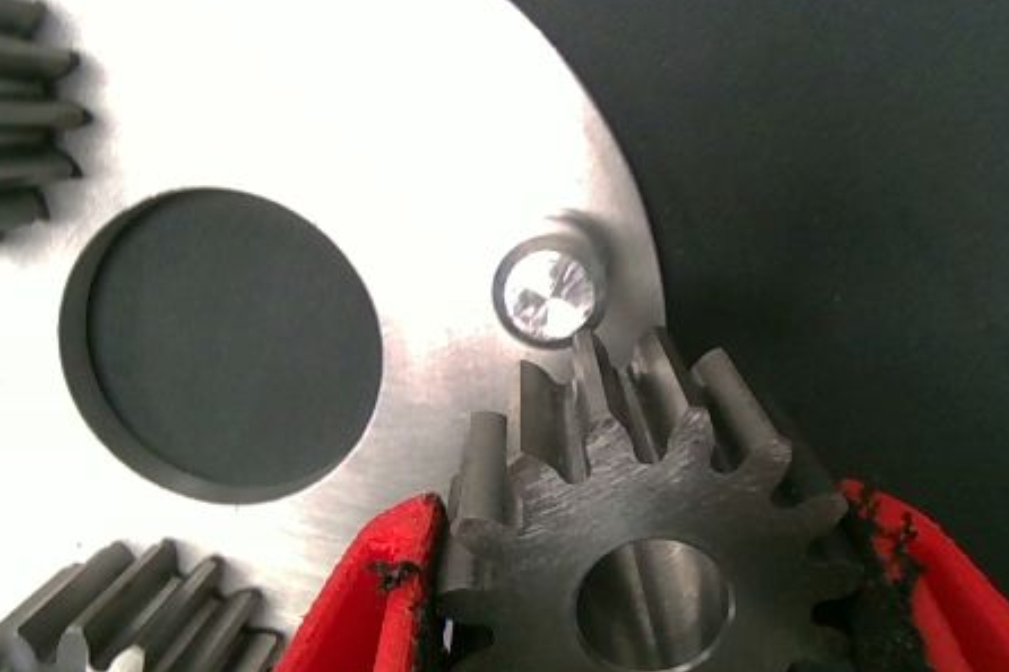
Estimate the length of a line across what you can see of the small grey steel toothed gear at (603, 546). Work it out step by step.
Real span ~ 3.8 cm
Edge pixels: (454, 534), (855, 567)
Span in the image = sqrt((855 - 454)**2 + (567 - 534)**2) = 402 px
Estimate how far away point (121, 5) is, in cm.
12.4
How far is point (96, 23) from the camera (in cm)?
12.4
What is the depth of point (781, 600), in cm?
8.2
